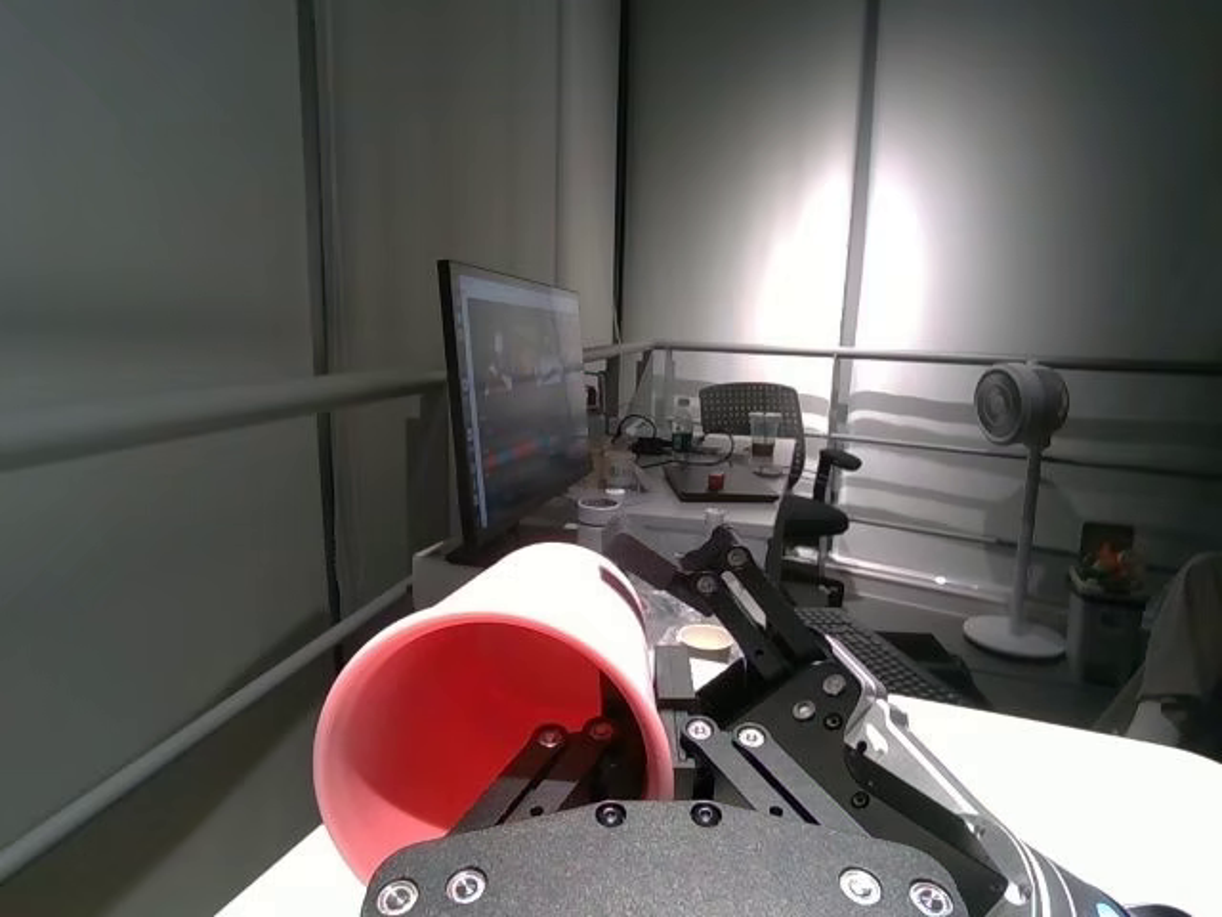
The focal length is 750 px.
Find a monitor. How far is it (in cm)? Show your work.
Location: (516, 363)
Edges: (507, 275), (528, 513)
Span in pixels = √((528 - 507)² + (513 - 275)²) = 239 px
Physical span ≈ 36.1 cm
Depth = focal length · physical span / span in pixels = 750 · 36.1 / 239 = 113.3 cm
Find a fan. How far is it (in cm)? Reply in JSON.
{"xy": [1020, 396], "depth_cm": 225.5}
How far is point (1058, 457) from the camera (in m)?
2.620
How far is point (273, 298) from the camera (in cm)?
111.0
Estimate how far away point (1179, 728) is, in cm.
134.4
